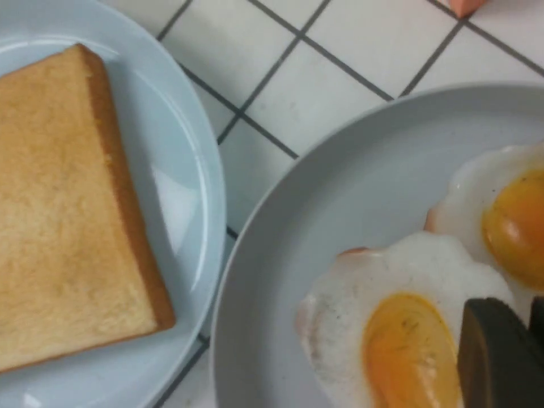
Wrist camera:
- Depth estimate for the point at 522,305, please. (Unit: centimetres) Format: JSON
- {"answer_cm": 17.1}
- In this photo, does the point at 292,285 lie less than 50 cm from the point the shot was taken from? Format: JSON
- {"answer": true}
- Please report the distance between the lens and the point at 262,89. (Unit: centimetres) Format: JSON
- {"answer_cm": 21.8}
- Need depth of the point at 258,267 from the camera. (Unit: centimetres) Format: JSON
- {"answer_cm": 19.6}
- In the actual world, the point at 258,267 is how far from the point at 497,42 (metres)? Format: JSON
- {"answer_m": 0.127}
